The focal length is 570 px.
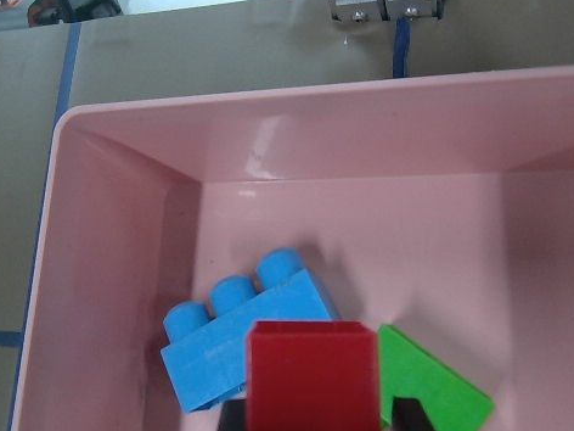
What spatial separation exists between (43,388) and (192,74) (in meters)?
0.228

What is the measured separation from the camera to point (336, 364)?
0.458 feet

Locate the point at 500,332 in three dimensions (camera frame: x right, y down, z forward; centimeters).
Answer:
(11.3, 6.2, 30.0)

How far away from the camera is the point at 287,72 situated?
0.375 metres

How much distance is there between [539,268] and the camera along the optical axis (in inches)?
11.93

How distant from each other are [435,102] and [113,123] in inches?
6.27

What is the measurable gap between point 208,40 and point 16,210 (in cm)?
18.6

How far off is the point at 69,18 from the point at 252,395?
457 millimetres

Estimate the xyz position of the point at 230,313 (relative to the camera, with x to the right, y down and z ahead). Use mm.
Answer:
(-31, 53, 306)

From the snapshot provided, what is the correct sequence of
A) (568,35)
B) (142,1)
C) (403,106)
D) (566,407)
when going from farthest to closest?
(142,1) → (568,35) → (566,407) → (403,106)

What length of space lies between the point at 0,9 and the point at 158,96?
240 mm

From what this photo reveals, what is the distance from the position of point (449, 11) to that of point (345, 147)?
12.3 cm

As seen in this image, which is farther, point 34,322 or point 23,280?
point 23,280

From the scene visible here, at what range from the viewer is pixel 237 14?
0.397 meters

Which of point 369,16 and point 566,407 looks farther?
point 369,16

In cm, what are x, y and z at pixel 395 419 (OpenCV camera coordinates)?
(2.9, 5.5, 15.2)

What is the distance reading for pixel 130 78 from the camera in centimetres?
41.0

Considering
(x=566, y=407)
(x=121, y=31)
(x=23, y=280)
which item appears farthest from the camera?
(x=121, y=31)

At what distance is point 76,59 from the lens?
16.88 inches

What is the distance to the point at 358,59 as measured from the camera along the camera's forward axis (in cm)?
36.3

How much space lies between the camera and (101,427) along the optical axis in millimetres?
306

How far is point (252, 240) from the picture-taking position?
0.351 meters
